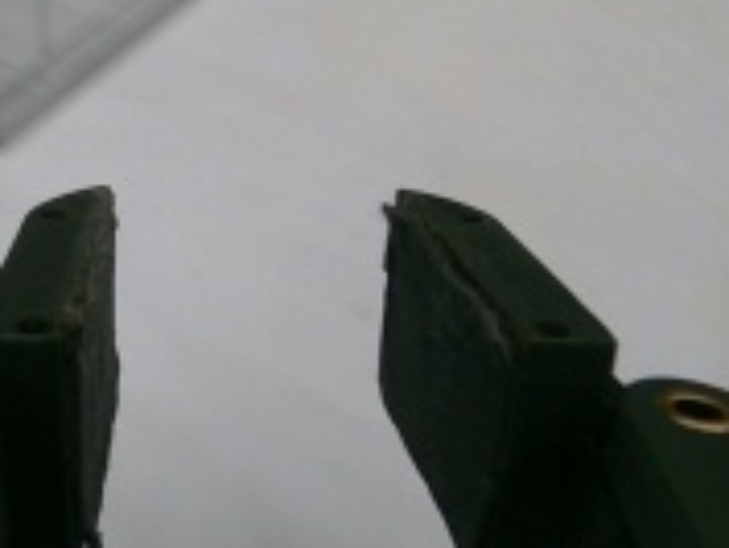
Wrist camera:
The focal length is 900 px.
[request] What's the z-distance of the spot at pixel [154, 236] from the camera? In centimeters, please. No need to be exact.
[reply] 21cm
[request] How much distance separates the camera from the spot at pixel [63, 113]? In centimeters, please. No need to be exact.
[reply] 24cm
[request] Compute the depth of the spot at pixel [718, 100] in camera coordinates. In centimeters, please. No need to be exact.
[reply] 30cm
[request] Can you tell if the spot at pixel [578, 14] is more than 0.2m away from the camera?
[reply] Yes
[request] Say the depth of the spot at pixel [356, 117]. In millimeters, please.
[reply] 259mm
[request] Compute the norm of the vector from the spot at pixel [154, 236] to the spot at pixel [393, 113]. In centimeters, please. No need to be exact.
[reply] 9cm
